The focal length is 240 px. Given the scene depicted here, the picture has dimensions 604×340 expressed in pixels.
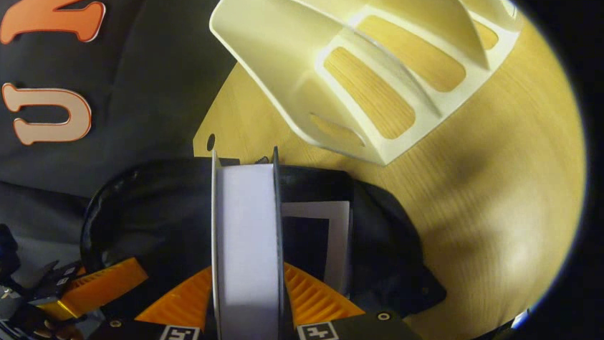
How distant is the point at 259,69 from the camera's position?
0.639 ft

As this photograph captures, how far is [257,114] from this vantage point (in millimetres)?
460

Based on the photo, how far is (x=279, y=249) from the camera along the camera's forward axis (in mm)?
111

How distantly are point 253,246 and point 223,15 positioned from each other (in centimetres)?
30.0

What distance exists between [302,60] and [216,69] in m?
0.379

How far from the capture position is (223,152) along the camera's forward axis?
575 millimetres

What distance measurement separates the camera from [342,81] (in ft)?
0.956

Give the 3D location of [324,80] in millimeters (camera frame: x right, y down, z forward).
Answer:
(38, -143, 311)

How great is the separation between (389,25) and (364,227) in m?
0.277

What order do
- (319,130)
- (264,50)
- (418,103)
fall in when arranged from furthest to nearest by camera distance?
1. (264,50)
2. (418,103)
3. (319,130)

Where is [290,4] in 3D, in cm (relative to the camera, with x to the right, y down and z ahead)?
(0.5, -25.1, 23.7)

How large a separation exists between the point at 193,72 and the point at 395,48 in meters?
0.535

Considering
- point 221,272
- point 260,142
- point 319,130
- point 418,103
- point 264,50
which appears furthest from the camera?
point 260,142

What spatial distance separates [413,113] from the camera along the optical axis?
21.4 cm

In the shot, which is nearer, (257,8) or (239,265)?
(239,265)

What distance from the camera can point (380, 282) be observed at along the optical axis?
18.5 cm

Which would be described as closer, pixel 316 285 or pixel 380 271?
pixel 316 285

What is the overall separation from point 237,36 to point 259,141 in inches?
9.43

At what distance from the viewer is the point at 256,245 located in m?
0.111

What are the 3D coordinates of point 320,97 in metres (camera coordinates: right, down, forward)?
(0.024, -0.091, 0.250)

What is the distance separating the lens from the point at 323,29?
288 mm

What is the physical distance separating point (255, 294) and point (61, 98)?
2.340ft

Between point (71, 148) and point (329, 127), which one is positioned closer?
point (329, 127)
